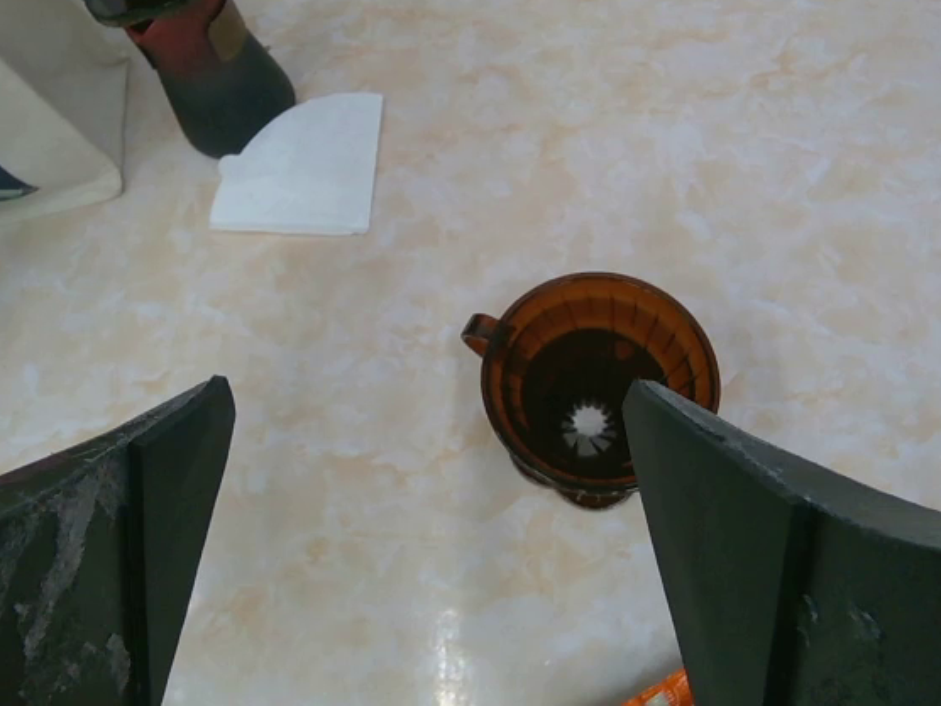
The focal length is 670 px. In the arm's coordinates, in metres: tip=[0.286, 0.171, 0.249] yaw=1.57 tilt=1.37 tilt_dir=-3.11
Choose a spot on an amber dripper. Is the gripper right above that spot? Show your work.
Amber dripper: at (598, 381)
Where the gripper would land: (512, 549)
Gap right in the image ≈ 0.053 m
Gap up in the image ≈ 0.086 m
Image right, in the arm's axes = (cos(yaw), sin(yaw)) = (cos(1.57), sin(1.57)) = (0.001, 1.000)
Image up, in the arm's axes = (-sin(yaw), cos(yaw)) = (-1.000, 0.001)
Move = gap right · image right + gap up · image up = 0.053 · (0.001, 1.000) + 0.086 · (-1.000, 0.001) = (-0.086, 0.053) m
Target = tip + move = (0.286, 0.171) + (-0.086, 0.053) = (0.200, 0.224) m
Length of the move = √((-0.086)² + 0.053²) = 0.101 m
Lined up (within 0.02 m)? 0.101 ≥ 0.02, so no
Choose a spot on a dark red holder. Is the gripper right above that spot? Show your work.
Dark red holder: at (225, 61)
Where the gripper would land: (512, 549)
Gap right in the image ≈ -0.165 m
Gap up in the image ≈ 0.295 m
Image right, in the arm's axes = (cos(yaw), sin(yaw)) = (cos(1.57), sin(1.57)) = (0.001, 1.000)
Image up, in the arm's axes = (-sin(yaw), cos(yaw)) = (-1.000, 0.001)
Move = gap right · image right + gap up · image up = -0.165 · (0.001, 1.000) + 0.295 · (-1.000, 0.001) = (-0.295, -0.165) m
Target = tip + move = (0.286, 0.171) + (-0.295, -0.165) = (-0.009, 0.006) m
Length of the move = √((-0.295)² + (-0.165)²) = 0.338 m
Lined up (within 0.02 m)? 0.338 ≥ 0.02, so no
